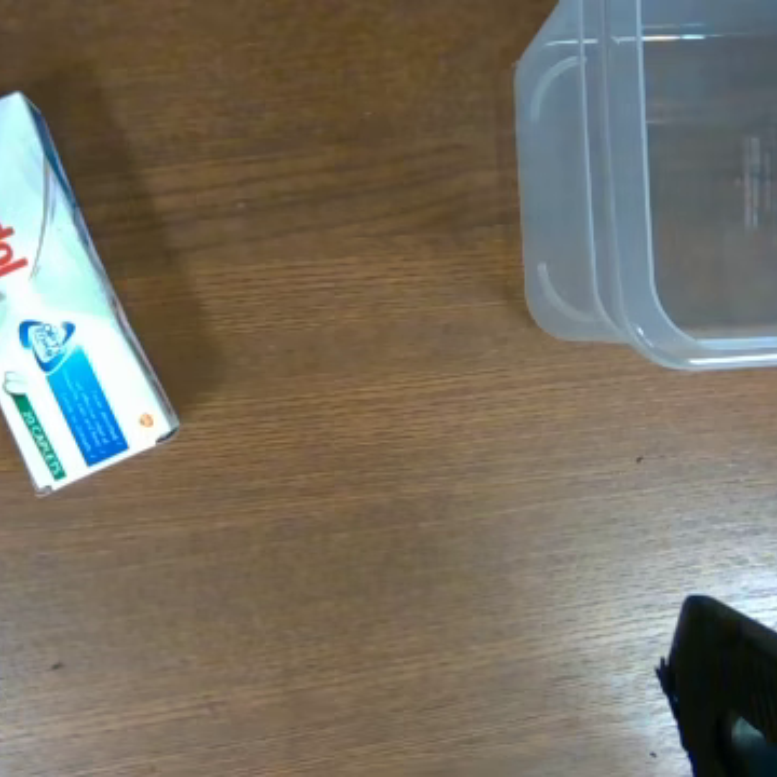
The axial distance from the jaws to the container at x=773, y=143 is 22 cm.
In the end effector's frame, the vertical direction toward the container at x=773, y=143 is up.
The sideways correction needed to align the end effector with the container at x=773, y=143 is 17 cm to the right.
